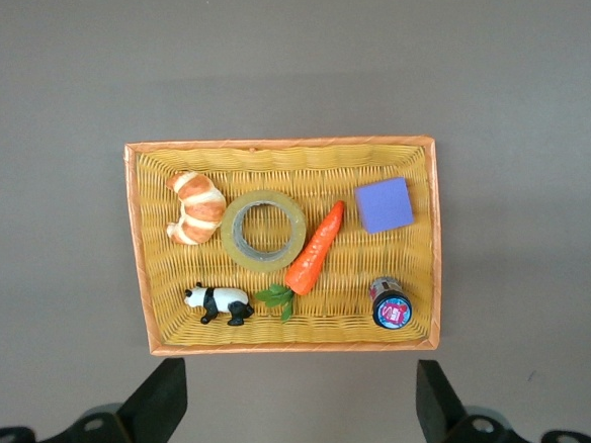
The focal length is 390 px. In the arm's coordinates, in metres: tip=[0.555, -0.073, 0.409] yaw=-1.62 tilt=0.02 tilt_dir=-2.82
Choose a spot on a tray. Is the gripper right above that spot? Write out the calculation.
Tray: pixel (281, 145)
Spot straight below the gripper: (316, 250)
Offset right in the image ≈ -0.041 m
Offset up in the image ≈ 0.140 m
Image right, in the arm's axes = (cos(yaw), sin(yaw)) = (cos(-1.62), sin(-1.62)) = (-0.049, -0.999)
Image up, in the arm's axes = (-sin(yaw), cos(yaw)) = (0.999, -0.049)
Move = offset right · image right + offset up · image up = -0.041 · (-0.049, -0.999) + 0.140 · (0.999, -0.049) = (0.142, 0.034) m
Target = tip + move = (0.555, -0.073) + (0.142, 0.034) = (0.697, -0.039) m
Distance to move = √(0.142² + 0.034²) = 0.146 m
Lined up (within 0.02 m)? 0.146 ≥ 0.02, so no
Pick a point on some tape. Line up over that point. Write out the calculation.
Tape: pixel (263, 228)
Spot straight below the gripper: (316, 250)
Offset right in the image ≈ -0.078 m
Offset up in the image ≈ 0.030 m
Image right, in the arm's axes = (cos(yaw), sin(yaw)) = (cos(-1.62), sin(-1.62)) = (-0.049, -0.999)
Image up, in the arm's axes = (-sin(yaw), cos(yaw)) = (0.999, -0.049)
Move = offset right · image right + offset up · image up = -0.078 · (-0.049, -0.999) + 0.030 · (0.999, -0.049) = (0.034, 0.076) m
Target = tip + move = (0.555, -0.073) + (0.034, 0.076) = (0.589, 0.003) m
Distance to move = √(0.034² + 0.076²) = 0.083 m
Already lined up (within 0.02 m)? 0.083 ≥ 0.02, so no
